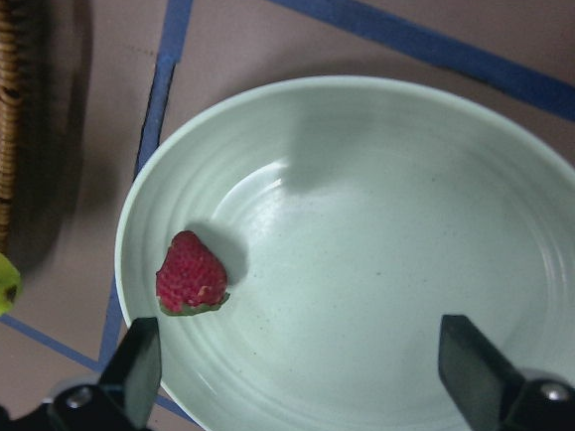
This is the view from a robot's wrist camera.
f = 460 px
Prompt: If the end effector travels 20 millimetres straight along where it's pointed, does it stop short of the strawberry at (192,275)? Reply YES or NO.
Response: YES.

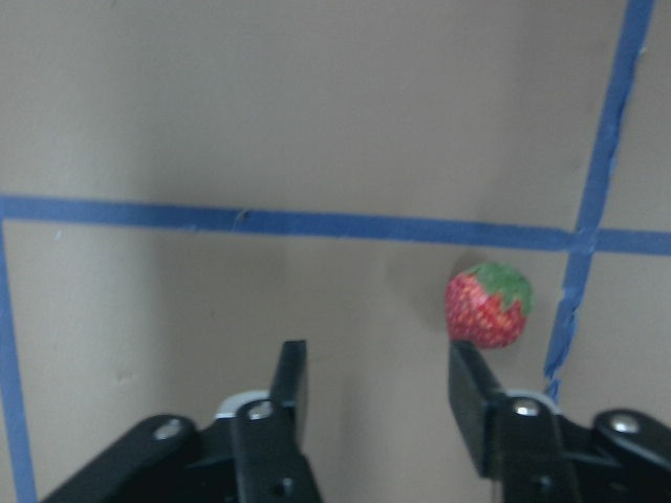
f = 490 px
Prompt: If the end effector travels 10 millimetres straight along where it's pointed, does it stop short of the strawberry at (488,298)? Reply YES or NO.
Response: YES.

